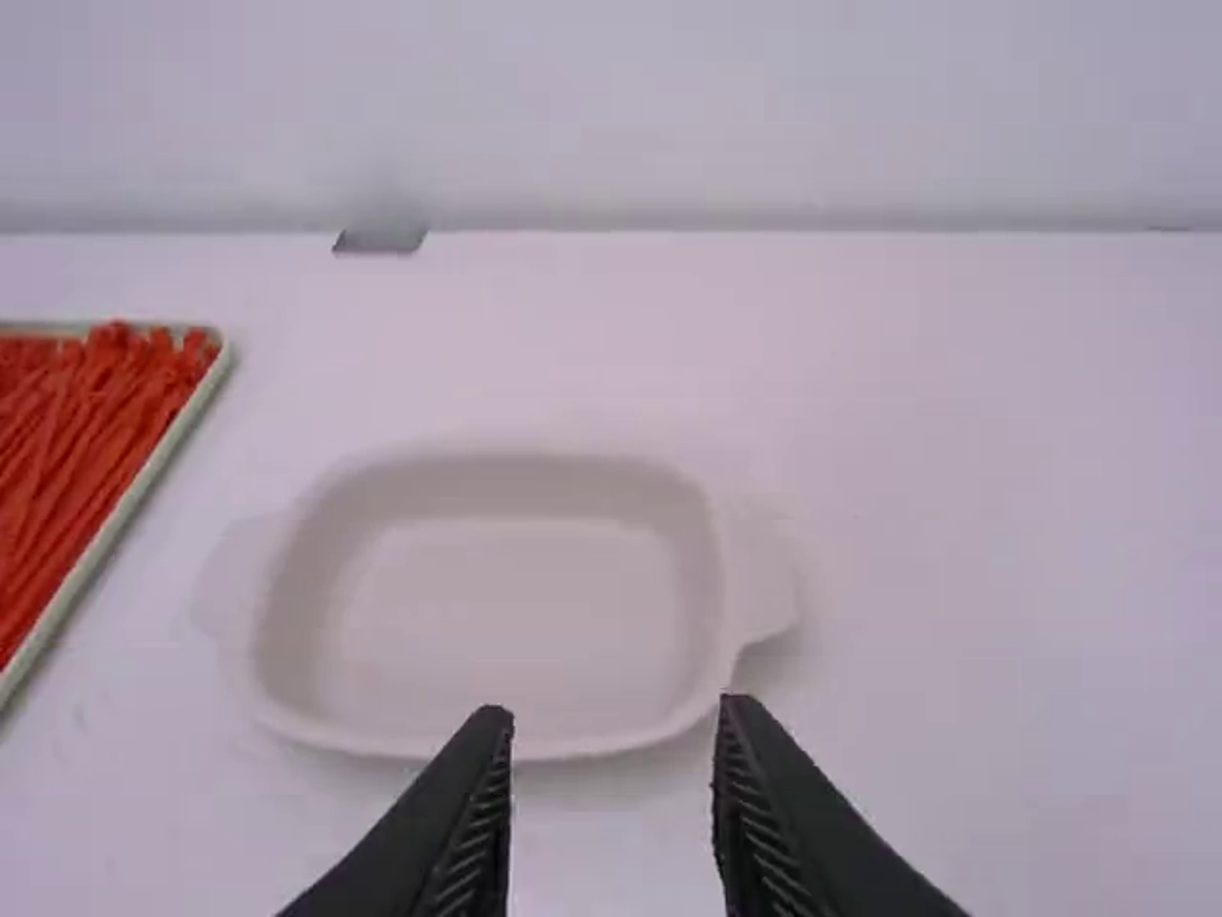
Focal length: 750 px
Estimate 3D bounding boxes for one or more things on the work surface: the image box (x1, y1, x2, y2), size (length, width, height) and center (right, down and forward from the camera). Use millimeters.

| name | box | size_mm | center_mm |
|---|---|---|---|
| white baking dish | [210, 441, 796, 760] | [227, 142, 40] | [-43, 57, 313] |

